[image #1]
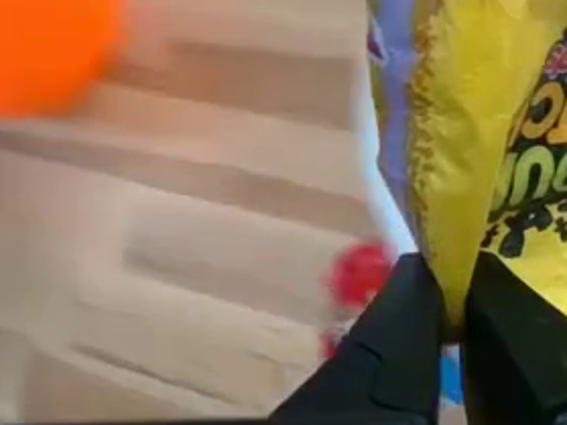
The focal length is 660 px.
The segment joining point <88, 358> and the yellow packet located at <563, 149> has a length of 29.4 centimetres.
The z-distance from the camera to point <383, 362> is 6.9 centimetres.
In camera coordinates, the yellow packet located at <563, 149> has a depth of 10.6 centimetres.
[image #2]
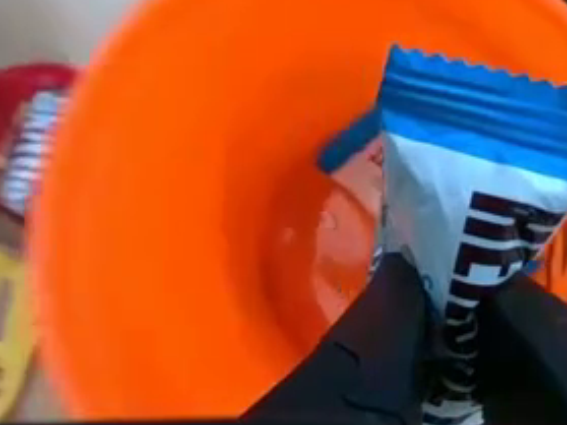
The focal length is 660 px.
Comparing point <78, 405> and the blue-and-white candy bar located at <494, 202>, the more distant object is point <78, 405>.
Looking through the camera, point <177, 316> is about 20.5 centimetres away.
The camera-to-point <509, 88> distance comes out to 7.8 centimetres.
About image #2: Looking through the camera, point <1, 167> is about 29.5 centimetres away.
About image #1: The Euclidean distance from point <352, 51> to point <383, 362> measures 23.3 centimetres.
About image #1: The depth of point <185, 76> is 31.9 centimetres.
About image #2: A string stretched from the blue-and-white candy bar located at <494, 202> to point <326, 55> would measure 13.3 centimetres.
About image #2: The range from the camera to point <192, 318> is 21.1 centimetres.
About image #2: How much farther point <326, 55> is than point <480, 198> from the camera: 12.4 centimetres.
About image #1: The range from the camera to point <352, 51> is 28.5 centimetres.
